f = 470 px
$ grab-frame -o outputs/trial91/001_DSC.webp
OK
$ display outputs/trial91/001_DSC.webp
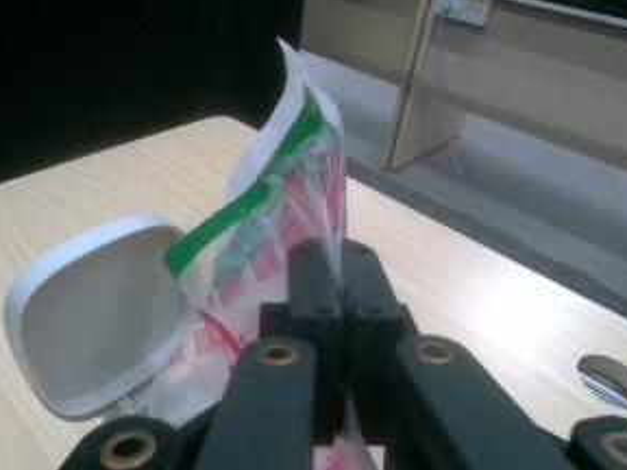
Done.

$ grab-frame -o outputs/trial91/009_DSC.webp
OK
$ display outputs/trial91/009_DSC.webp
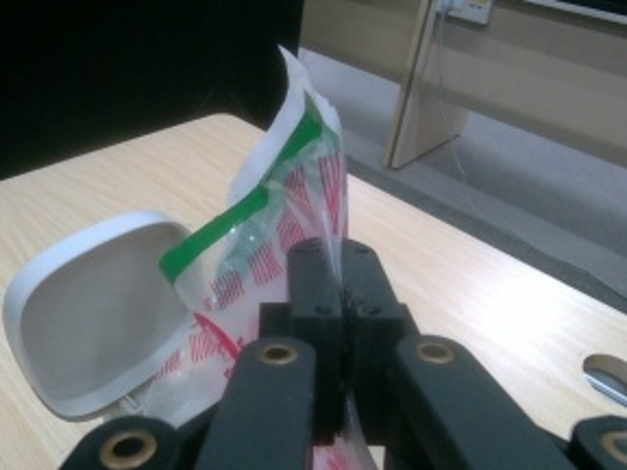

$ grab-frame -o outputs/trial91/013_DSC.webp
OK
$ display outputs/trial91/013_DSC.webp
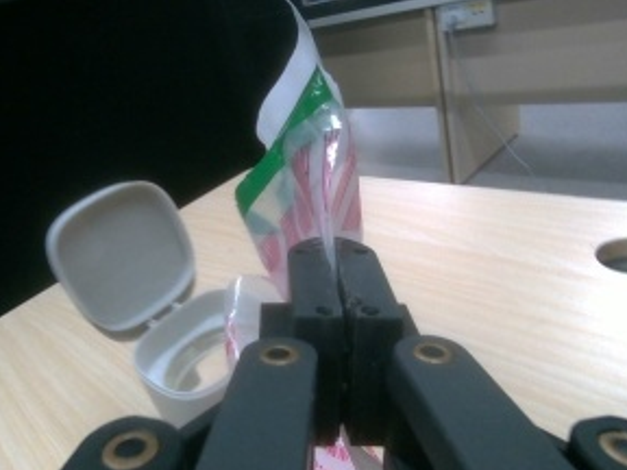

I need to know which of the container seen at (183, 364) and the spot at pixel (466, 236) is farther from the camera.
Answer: The spot at pixel (466, 236).
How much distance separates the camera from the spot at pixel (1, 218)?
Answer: 100.5 cm.
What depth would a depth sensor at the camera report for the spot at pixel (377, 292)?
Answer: 8.8 cm.
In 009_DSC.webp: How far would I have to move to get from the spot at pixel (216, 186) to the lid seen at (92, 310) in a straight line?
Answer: 35.6 cm.
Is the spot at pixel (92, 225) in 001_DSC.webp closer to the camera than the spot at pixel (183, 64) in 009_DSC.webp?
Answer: Yes.
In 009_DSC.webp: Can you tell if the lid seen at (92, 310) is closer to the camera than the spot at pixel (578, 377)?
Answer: Yes.
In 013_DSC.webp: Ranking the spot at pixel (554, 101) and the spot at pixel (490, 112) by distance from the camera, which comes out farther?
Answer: The spot at pixel (490, 112).
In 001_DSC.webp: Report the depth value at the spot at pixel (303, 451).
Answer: 5.2 cm.
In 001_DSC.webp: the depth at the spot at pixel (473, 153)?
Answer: 222.2 cm.
